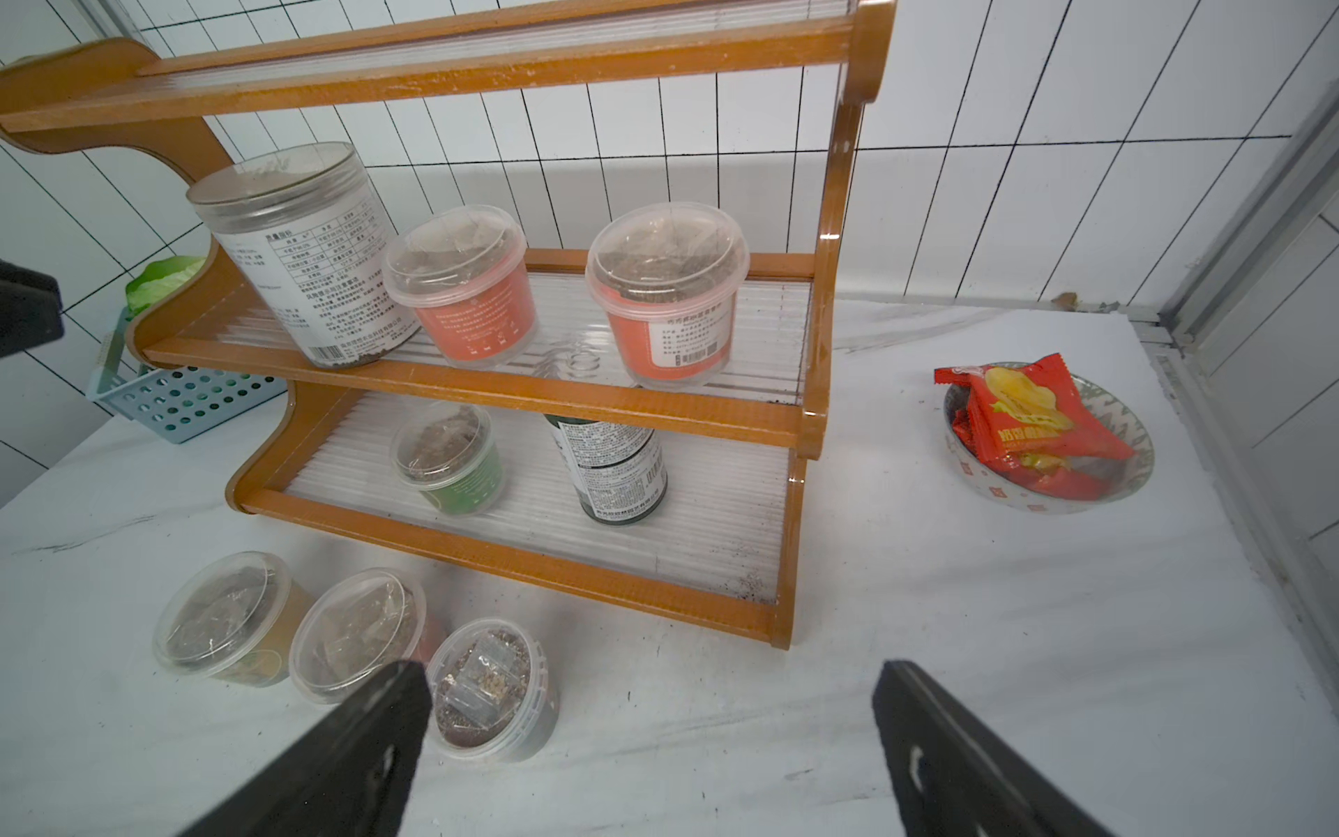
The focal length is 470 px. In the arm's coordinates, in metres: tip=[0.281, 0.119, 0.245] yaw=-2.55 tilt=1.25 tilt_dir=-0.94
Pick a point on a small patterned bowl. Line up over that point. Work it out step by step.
Small patterned bowl: at (1119, 409)
Spot straight below the gripper: (704, 834)
Offset right in the image ~ 0.308 m
Offset up in the image ~ 0.206 m
Image right, in the arm's axes = (cos(yaw), sin(yaw)) = (cos(-2.55), sin(-2.55)) = (-0.830, -0.558)
Image up, in the arm's axes = (-sin(yaw), cos(yaw)) = (0.558, -0.830)
Move = offset right * image right + offset up * image up = 0.308 * (-0.830, -0.558) + 0.206 * (0.558, -0.830) = (-0.141, -0.343) m
Target = tip + move = (0.281, 0.119) + (-0.141, -0.343) = (0.140, -0.224) m
Distance to move = sqrt((-0.141)**2 + (-0.343)**2) = 0.371 m
Lined up to begin with (within 0.02 m)? 0.371 >= 0.02, so no
